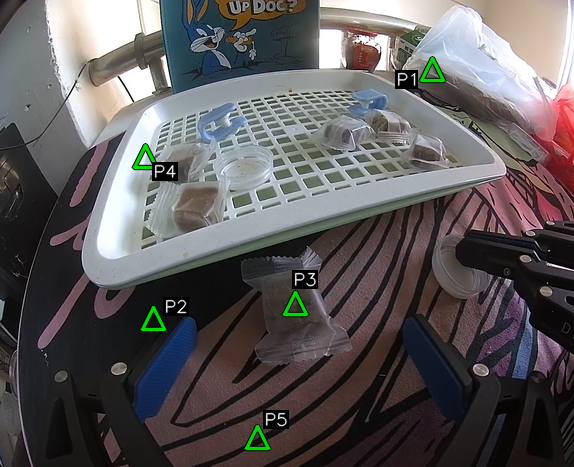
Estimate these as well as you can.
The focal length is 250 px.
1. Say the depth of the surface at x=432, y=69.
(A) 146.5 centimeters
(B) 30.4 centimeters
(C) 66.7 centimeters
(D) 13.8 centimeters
(B) 30.4 centimeters
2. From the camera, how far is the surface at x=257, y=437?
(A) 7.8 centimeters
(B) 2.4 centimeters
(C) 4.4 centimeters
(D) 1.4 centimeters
(A) 7.8 centimeters
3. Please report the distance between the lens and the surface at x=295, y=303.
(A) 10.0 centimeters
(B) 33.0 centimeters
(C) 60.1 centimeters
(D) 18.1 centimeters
(A) 10.0 centimeters
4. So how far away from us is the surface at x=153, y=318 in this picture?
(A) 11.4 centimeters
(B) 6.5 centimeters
(A) 11.4 centimeters
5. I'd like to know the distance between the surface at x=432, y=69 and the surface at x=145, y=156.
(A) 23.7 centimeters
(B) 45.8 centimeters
(B) 45.8 centimeters
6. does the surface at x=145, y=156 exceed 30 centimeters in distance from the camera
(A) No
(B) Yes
(A) No
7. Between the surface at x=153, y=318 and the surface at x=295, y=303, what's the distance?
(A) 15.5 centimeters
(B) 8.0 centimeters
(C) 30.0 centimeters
(B) 8.0 centimeters
